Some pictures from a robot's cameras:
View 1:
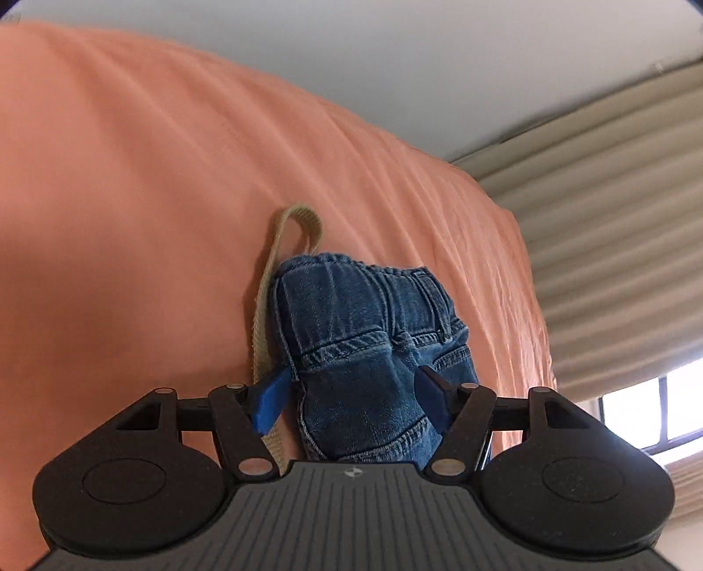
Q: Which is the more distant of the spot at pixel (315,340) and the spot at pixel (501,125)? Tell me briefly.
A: Looks like the spot at pixel (501,125).
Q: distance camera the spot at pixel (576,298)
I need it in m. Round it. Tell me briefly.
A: It's 1.4 m away.
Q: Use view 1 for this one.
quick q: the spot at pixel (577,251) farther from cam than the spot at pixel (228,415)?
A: yep
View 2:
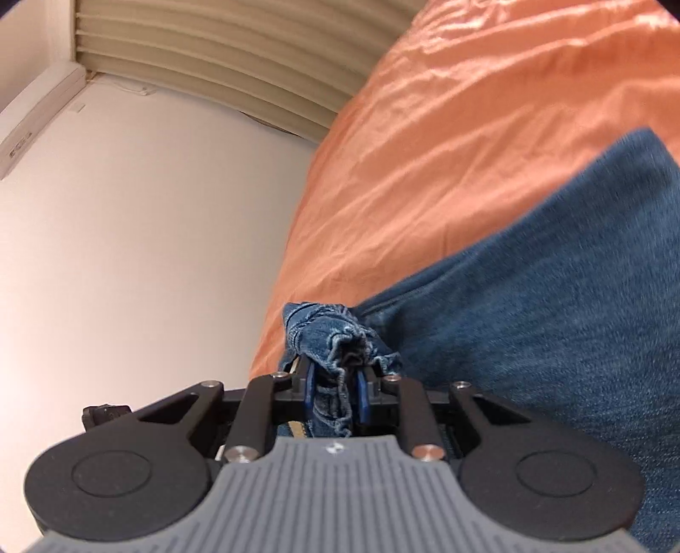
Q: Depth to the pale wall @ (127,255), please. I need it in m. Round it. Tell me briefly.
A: 1.2 m or so.
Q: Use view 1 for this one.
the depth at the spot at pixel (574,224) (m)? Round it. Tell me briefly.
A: 1.4 m.
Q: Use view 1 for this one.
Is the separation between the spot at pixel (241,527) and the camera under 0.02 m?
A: nope
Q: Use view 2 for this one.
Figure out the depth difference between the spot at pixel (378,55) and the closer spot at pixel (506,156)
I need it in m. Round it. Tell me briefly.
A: Approximately 1.0 m.
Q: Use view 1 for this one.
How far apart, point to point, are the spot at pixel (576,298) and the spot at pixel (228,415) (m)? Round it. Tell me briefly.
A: Roughly 1.8 m.
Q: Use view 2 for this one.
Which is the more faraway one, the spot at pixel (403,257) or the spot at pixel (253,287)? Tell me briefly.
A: The spot at pixel (253,287) sits farther back.
